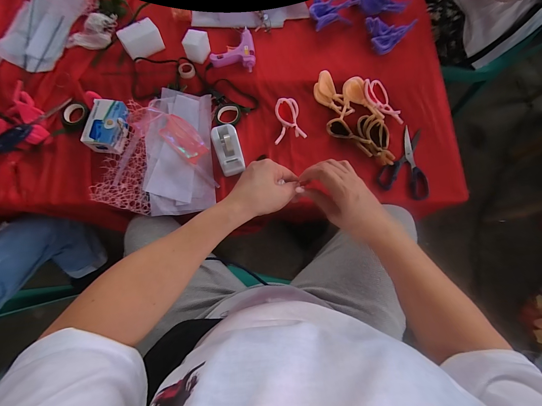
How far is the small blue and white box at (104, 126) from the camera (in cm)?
52.1
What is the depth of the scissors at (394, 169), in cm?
53.0
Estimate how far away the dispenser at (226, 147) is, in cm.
51.4
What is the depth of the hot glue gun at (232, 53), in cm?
59.3
